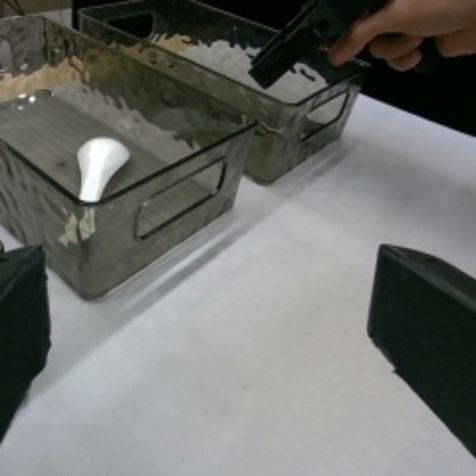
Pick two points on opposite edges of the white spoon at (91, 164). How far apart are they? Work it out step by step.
Real size ≈ 3.3 cm
Edge pixels: (78, 155), (111, 178)
Size in the image = √((111 − 78)² + (178 − 155)²) = 40 px
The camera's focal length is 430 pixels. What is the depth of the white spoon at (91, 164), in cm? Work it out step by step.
Distance from the camera = focal length × real size / size in the image = 430 × 3.3 / 40 = 35.5 cm
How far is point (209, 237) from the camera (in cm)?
31.8
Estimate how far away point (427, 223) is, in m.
0.364
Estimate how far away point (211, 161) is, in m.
0.271
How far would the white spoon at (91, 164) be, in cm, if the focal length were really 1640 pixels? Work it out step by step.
Distance from the camera = focal length × real size / size in the image = 1640 × 3.3 / 40 = 135.3 cm
